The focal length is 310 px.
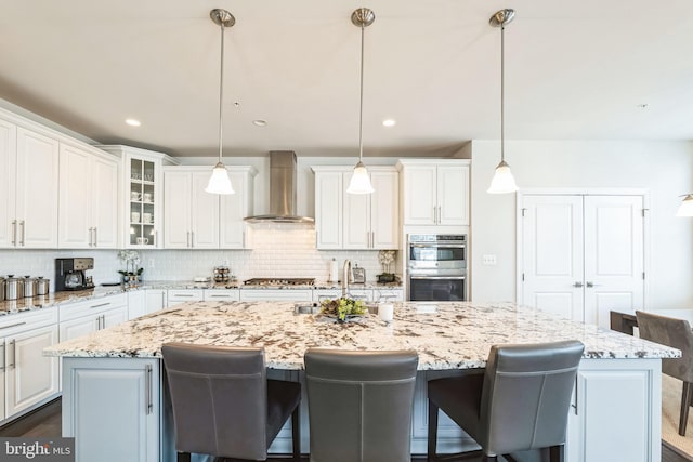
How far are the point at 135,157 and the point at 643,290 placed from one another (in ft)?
21.4

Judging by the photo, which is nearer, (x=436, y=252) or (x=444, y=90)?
(x=444, y=90)

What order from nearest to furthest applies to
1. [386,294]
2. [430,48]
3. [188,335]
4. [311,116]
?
[188,335]
[430,48]
[311,116]
[386,294]

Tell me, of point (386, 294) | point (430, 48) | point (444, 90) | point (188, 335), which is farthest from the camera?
point (386, 294)

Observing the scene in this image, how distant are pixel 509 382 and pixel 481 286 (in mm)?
2764

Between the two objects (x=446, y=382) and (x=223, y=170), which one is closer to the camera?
(x=446, y=382)

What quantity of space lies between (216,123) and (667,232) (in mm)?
5524

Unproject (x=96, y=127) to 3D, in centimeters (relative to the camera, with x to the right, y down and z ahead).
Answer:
(-272, -113, 338)

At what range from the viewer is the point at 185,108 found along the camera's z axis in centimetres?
294

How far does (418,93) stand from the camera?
104 inches

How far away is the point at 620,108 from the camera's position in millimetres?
2971

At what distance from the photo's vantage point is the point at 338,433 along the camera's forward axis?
46.6 inches

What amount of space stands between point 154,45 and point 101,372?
76.4 inches

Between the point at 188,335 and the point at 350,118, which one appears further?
the point at 350,118

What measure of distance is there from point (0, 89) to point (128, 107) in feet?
2.85

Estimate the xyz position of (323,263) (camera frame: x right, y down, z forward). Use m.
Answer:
(-0.34, 0.47, 4.48)

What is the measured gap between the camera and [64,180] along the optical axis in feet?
10.1

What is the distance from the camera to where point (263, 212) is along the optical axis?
4586 millimetres

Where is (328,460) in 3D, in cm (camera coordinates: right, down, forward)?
(-7, 89, 120)

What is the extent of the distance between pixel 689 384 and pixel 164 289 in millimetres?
5025

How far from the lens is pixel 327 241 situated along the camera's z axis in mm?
4164

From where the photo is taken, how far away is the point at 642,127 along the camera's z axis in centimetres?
342

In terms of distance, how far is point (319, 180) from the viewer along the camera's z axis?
4.17 metres
